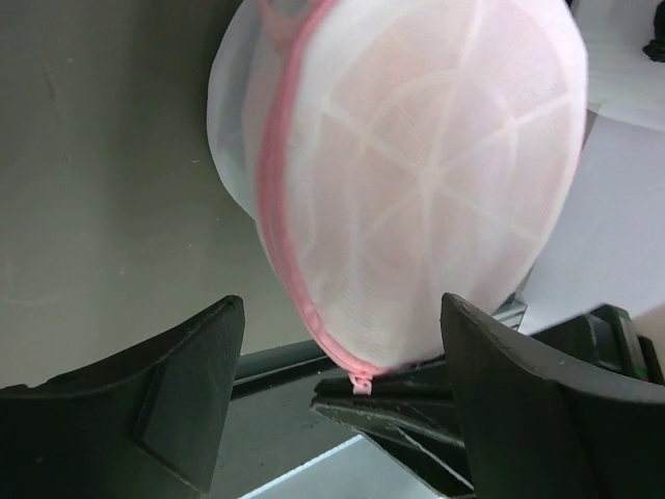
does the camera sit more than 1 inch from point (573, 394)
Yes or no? Yes.
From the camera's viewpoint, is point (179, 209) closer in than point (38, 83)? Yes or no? No.
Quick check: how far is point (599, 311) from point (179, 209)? Roughly 8.4 inches.
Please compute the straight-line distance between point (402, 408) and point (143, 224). Roughly 6.5 inches.
